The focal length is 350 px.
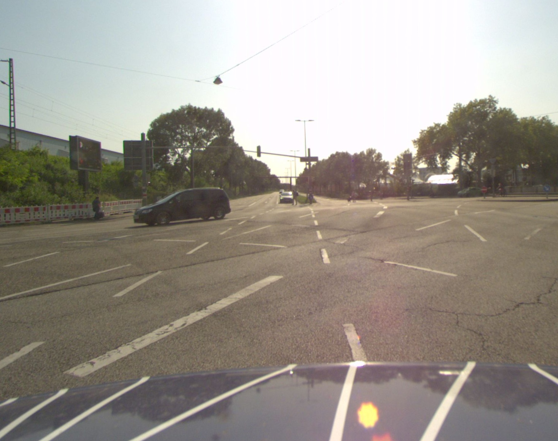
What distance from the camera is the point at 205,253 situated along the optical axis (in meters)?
9.25

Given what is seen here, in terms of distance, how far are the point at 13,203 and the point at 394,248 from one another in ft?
81.1

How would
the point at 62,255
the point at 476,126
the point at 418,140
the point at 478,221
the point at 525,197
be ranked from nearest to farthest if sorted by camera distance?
the point at 62,255, the point at 478,221, the point at 525,197, the point at 476,126, the point at 418,140

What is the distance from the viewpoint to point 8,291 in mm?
7189

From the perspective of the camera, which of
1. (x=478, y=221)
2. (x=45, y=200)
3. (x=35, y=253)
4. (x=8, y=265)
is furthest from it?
(x=45, y=200)

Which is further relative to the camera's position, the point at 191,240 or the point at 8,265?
the point at 191,240

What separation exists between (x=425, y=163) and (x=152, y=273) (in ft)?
195

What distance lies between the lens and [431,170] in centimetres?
5668

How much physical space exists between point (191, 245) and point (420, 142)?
54.7 meters

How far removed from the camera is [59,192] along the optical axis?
3025 centimetres

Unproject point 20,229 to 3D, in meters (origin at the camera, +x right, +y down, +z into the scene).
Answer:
(-13.56, 0.29, 22.78)

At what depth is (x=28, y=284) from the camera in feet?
25.0

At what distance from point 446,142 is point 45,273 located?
5585cm

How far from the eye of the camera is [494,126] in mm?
49735

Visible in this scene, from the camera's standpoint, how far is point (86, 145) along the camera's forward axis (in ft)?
111

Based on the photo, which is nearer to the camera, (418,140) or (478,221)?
(478,221)

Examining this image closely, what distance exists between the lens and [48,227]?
23246 millimetres

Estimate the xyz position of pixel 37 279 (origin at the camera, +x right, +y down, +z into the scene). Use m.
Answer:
(-4.35, 1.05, 7.87)

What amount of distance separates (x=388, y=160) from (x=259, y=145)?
38334mm

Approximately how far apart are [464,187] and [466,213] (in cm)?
4562

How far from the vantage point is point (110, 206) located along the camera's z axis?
28.9 meters

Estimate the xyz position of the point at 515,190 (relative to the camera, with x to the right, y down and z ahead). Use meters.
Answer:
(28.31, -3.31, 36.35)

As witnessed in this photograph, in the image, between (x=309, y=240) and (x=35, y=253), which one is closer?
(x=309, y=240)
